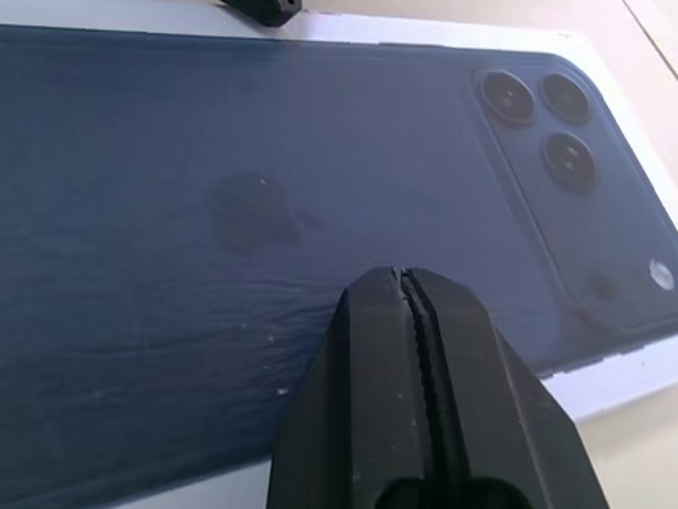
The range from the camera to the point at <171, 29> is 4.5 in.
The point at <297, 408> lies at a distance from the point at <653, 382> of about 3.3 in.
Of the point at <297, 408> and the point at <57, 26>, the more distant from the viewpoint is the point at <57, 26>.
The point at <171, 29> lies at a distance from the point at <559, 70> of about 3.8 in.
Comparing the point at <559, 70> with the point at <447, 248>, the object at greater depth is the point at <559, 70>.
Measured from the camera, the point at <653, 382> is 4.7 in away.
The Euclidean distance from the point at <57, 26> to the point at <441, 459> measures 3.7 in.
